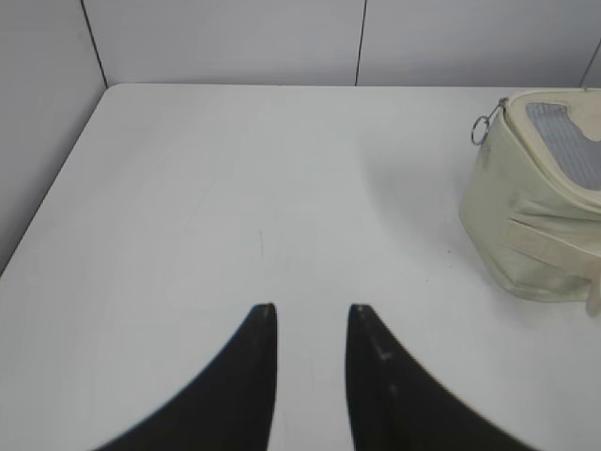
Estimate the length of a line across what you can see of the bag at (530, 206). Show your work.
True size: about 19.2 cm
Endpoints: (530, 91), (530, 300)
Size in the image = 300 - 91 = 209 px
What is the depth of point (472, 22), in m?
0.695
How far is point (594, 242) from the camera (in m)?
0.369
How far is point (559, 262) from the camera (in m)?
0.383
